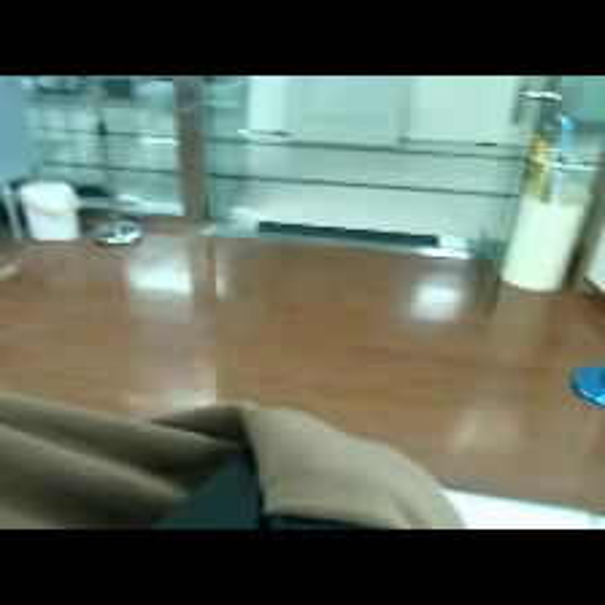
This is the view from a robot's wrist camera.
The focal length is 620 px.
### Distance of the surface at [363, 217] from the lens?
2.55m

